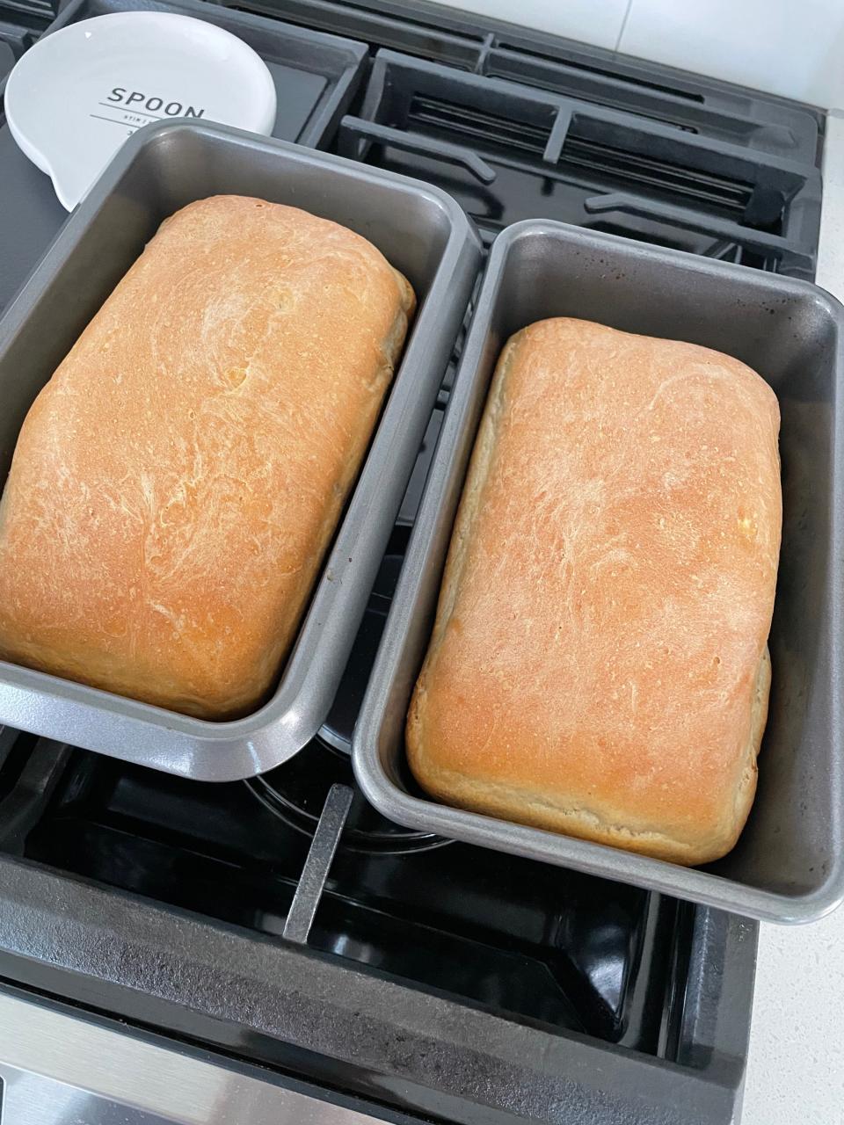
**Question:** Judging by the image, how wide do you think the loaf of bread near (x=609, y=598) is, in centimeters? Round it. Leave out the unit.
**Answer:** 12

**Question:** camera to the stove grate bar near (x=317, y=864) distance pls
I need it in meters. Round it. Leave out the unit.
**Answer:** 0.41

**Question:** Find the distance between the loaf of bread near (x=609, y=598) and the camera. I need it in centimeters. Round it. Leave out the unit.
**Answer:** 44

